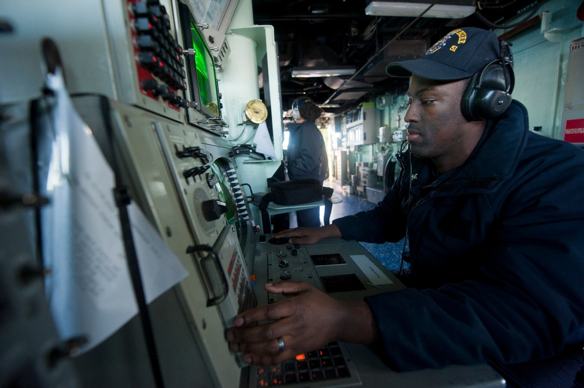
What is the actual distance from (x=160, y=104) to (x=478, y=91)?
102 cm

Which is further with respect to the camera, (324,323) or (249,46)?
(249,46)

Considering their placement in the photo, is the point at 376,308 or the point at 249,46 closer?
the point at 376,308

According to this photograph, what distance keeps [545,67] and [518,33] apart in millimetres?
553

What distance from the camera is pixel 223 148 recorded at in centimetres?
119

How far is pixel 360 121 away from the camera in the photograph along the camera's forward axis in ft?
18.7

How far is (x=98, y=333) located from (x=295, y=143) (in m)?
3.01

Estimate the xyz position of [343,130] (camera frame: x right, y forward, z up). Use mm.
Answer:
(1712, 7688, 2108)

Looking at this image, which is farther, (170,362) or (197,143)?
(197,143)

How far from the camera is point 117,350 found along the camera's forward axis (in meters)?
0.37

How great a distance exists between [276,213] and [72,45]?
4.41ft

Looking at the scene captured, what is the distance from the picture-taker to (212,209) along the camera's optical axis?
55 centimetres

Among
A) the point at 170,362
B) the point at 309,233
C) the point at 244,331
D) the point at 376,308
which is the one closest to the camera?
the point at 170,362

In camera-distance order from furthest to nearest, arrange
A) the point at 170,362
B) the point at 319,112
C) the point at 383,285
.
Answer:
the point at 319,112
the point at 383,285
the point at 170,362

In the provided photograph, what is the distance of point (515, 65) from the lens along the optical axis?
274 centimetres

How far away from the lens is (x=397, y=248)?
3031mm

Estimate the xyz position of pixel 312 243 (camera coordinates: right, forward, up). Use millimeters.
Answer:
(101, 1160, -248)

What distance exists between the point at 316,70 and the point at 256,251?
3022 millimetres

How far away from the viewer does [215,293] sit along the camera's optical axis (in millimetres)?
471

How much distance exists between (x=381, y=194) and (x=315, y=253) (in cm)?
428

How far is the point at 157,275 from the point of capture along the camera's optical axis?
341 millimetres

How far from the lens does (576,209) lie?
577 mm

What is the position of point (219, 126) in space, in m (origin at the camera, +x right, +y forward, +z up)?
(-0.34, 1.11, 0.32)
